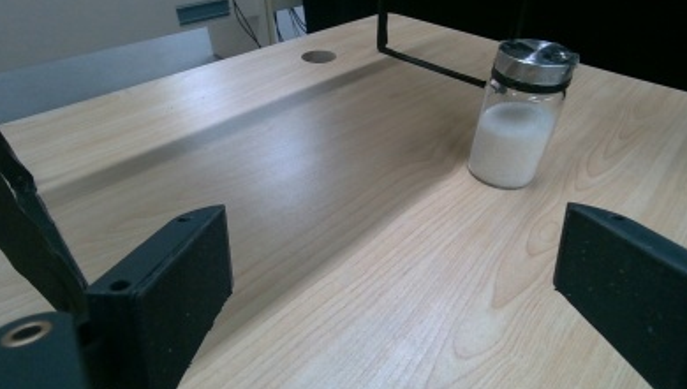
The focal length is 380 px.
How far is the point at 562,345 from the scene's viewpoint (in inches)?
8.64

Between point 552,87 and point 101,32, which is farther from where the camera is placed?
point 101,32

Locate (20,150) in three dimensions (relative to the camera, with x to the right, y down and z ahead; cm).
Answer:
(-31.8, -4.3, 38.2)

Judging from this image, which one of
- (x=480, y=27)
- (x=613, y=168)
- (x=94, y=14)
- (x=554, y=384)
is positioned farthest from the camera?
(x=94, y=14)

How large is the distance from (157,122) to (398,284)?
1.068 ft

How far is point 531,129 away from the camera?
0.970 ft

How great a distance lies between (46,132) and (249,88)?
221 millimetres

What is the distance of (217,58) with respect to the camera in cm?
237.1

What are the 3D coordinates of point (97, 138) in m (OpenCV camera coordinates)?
(-0.255, -0.058, 0.401)

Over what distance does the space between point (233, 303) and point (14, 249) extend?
0.117 meters

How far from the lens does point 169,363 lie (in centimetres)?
7.2

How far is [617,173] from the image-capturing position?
34.8 centimetres

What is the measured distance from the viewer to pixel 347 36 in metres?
0.649

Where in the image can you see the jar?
(518, 111)

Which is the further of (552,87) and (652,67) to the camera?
(652,67)

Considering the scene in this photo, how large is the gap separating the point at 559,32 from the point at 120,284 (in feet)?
2.961

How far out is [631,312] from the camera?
2.94 inches

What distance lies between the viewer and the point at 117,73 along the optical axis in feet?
6.558
